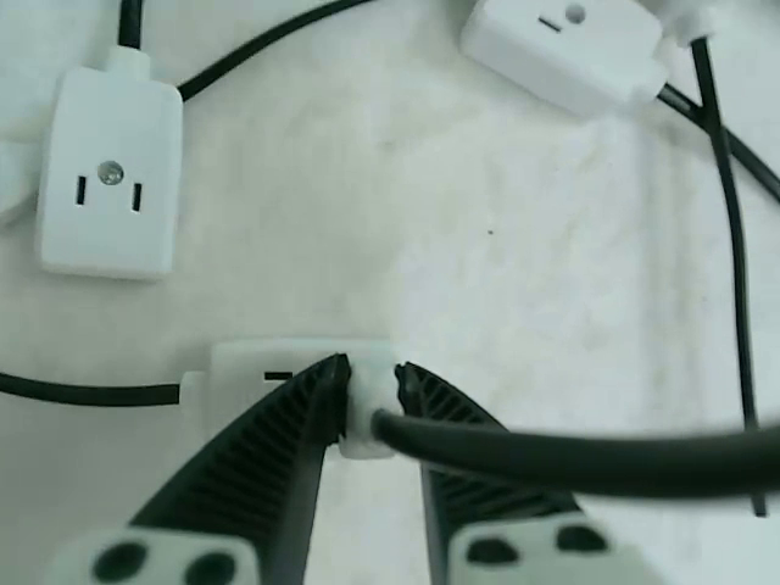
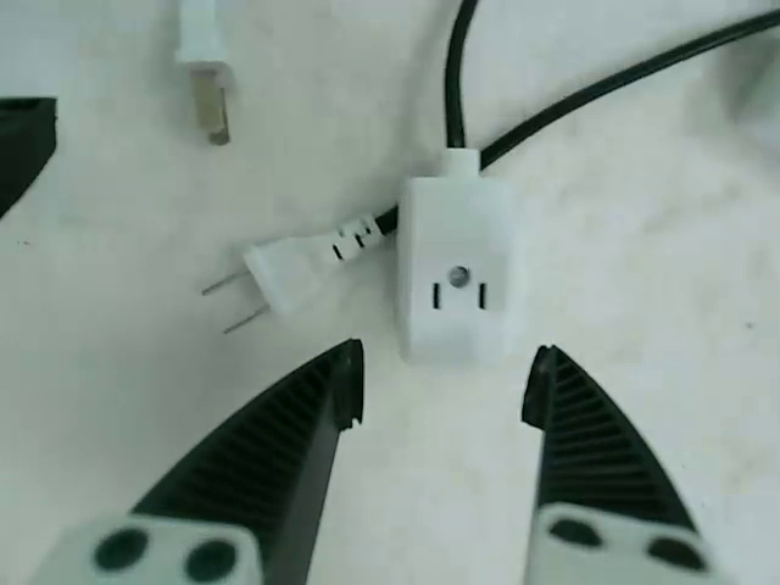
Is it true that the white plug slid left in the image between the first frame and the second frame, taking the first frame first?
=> no
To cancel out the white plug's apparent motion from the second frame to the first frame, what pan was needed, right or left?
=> left
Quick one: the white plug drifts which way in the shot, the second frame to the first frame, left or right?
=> left
